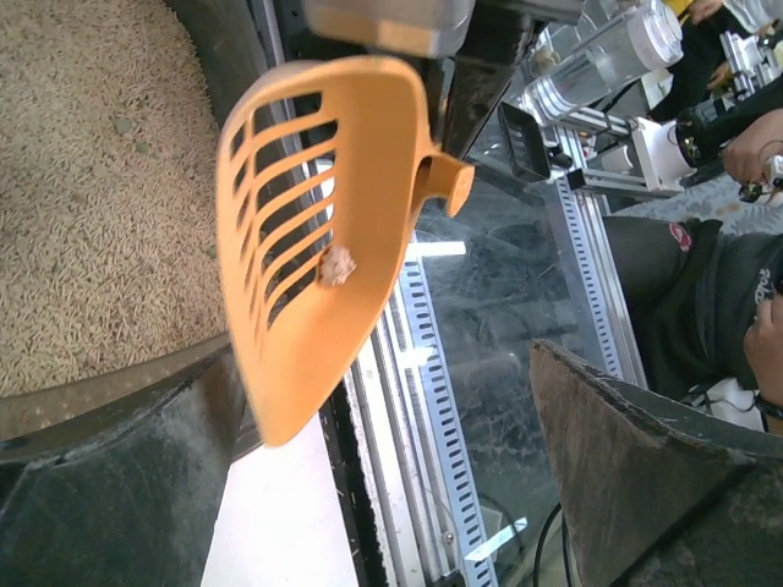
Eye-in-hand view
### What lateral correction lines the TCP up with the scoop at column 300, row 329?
0.032 metres to the left

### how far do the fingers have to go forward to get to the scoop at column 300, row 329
0.019 metres

